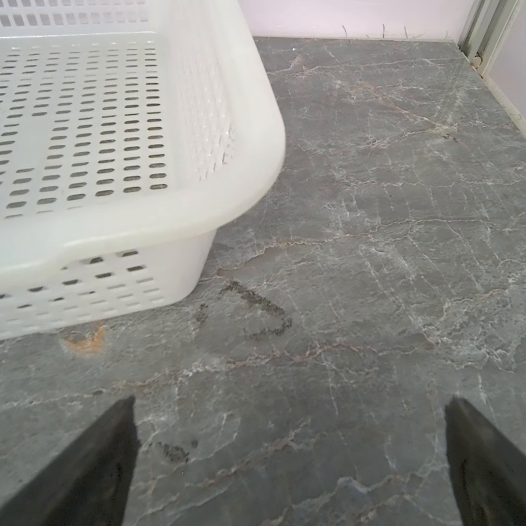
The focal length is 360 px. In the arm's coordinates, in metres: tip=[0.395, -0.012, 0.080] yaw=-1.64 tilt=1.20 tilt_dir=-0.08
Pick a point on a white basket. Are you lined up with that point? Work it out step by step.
White basket: pixel (28, 118)
Where the gripper would land if lowered straight down: (280, 468)
Gap right in the image: about -0.185 m
Gap up in the image: about 0.196 m
Image right, in the arm's axes = (cos(yaw), sin(yaw)) = (cos(-1.64), sin(-1.64)) = (-0.069, -0.998)
Image up, in the arm's axes = (-sin(yaw), cos(yaw)) = (0.998, -0.069)
Move = gap right * image right + gap up * image up = -0.185 * (-0.069, -0.998) + 0.196 * (0.998, -0.069) = (0.208, 0.171) m
Goal = tip + move = (0.395, -0.012) + (0.208, 0.171) = (0.603, 0.159) m
Length of the move = sqrt(0.208^2 + 0.171^2) = 0.269 m
Lined up (within 0.02 m)? 0.269 >= 0.02, so no
